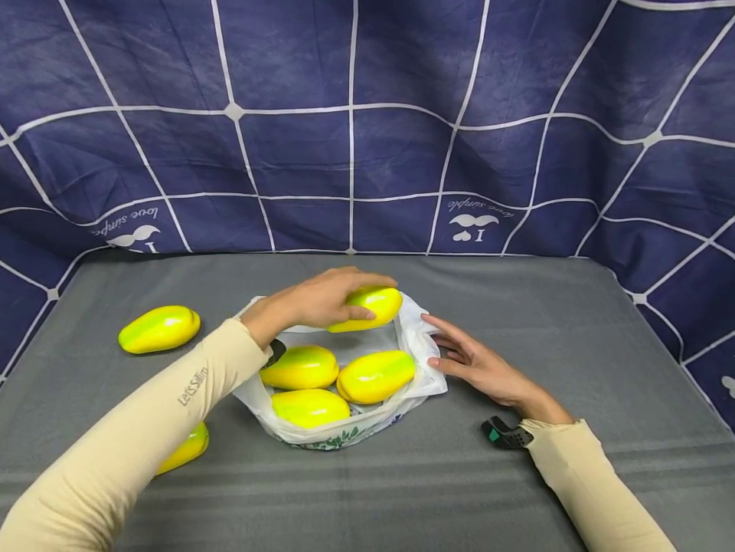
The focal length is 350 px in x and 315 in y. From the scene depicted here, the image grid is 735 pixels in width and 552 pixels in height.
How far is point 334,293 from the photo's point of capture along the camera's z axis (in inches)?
14.60

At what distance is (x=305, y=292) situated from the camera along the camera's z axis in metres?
0.354

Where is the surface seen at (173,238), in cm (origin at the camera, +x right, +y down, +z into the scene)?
(-34.7, -7.5, 60.3)

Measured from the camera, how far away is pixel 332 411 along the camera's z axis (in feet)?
1.422

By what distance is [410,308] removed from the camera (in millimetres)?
550

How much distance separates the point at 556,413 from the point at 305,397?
0.297 metres

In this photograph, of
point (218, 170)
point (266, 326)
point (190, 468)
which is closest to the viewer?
point (266, 326)

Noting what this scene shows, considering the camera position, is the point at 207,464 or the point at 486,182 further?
the point at 486,182

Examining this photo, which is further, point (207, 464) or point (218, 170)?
point (218, 170)

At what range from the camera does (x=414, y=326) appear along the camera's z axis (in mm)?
524

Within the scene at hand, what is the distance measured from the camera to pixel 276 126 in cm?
45.8

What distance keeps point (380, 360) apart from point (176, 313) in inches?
12.10

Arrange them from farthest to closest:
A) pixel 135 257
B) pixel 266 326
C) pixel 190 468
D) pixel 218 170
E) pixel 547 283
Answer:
pixel 547 283 → pixel 135 257 → pixel 218 170 → pixel 190 468 → pixel 266 326

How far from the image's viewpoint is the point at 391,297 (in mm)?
469

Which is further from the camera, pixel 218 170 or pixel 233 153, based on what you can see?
pixel 218 170

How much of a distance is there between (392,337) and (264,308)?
0.930 ft

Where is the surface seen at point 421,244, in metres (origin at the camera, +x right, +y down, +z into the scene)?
(0.104, -0.068, 0.697)

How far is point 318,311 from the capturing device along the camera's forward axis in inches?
14.04

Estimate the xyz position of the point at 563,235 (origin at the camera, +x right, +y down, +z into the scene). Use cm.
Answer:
(36.1, -8.2, 68.5)

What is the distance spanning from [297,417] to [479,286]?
41.6 cm

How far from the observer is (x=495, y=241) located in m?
0.710

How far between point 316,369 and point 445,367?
0.567ft

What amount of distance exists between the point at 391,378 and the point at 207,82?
0.470m
